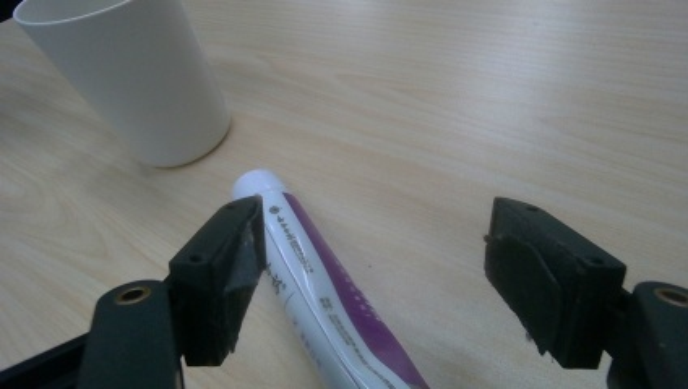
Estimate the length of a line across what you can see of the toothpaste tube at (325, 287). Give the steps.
Physical size ≈ 2.8 cm
Edges: (287, 314), (346, 273)
Size in the image = √((346 - 287)² + (314 - 273)²) = 72 px
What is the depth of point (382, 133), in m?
0.22
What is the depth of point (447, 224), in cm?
17.4
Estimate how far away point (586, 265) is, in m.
0.06
